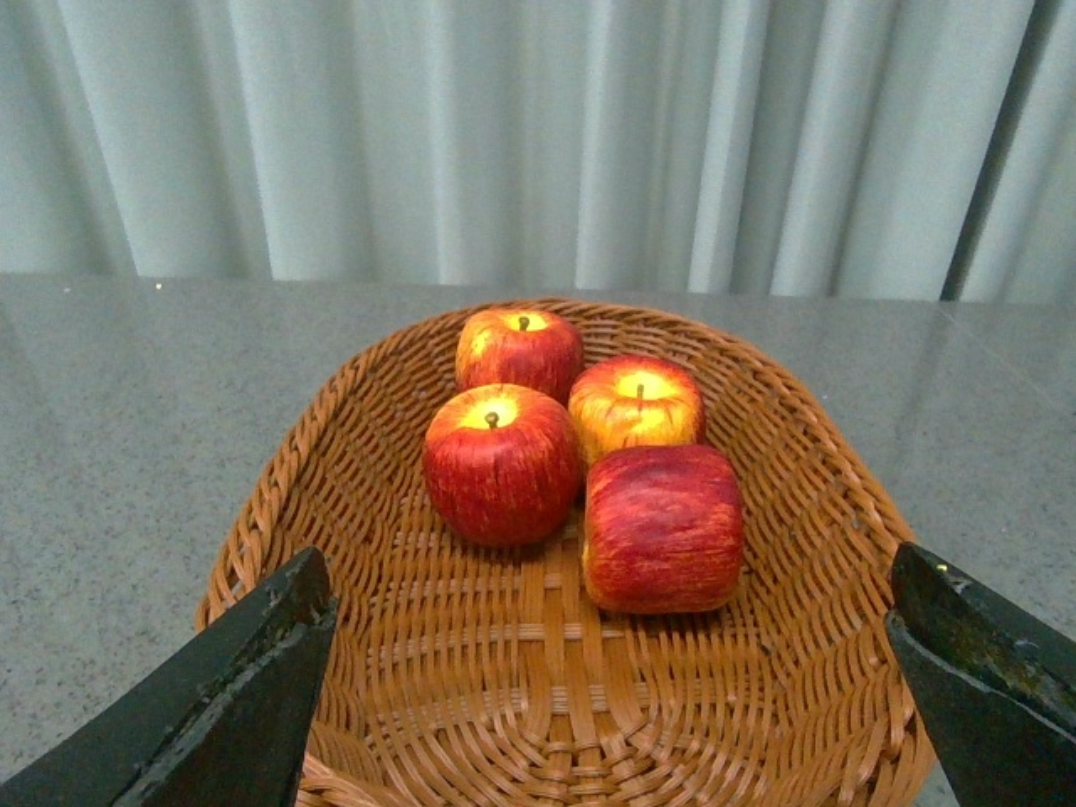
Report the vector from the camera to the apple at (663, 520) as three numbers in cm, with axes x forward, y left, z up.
(24.5, -4.6, -3.9)
